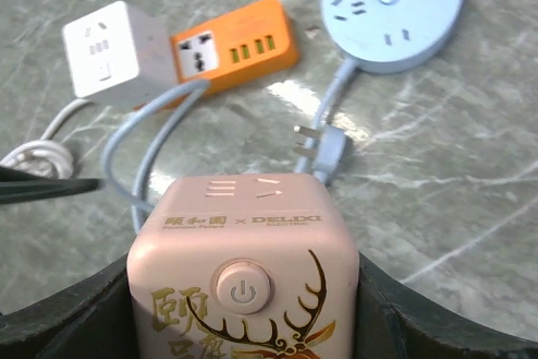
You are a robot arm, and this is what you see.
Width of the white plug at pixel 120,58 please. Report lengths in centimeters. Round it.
8
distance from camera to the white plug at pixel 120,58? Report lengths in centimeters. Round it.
31
